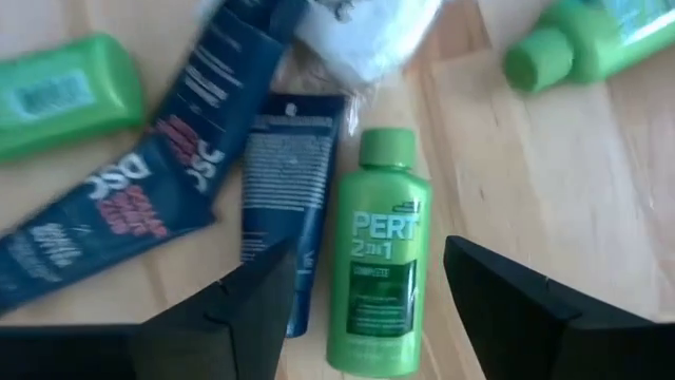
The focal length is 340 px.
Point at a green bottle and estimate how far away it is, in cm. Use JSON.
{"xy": [382, 248], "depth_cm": 12.8}
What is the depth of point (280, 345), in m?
0.086
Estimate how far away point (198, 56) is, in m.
0.134
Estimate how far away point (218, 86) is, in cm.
13.5
